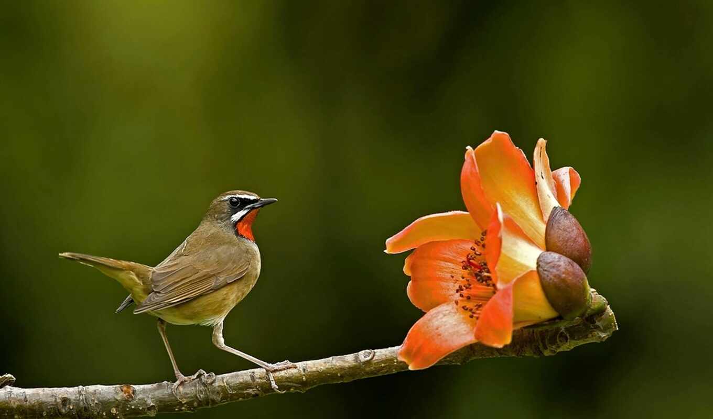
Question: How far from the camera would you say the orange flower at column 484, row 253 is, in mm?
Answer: The camera is 732 mm from the orange flower at column 484, row 253.

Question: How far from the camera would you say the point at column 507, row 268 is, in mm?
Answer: The camera is 715 mm from the point at column 507, row 268.

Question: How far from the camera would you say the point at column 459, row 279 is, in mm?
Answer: The camera is 763 mm from the point at column 459, row 279.

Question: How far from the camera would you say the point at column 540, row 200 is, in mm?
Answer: The camera is 744 mm from the point at column 540, row 200.

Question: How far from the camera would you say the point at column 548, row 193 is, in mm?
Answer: The camera is 748 mm from the point at column 548, row 193.

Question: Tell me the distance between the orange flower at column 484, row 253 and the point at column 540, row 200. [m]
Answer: About 0.046 m, straight-line.

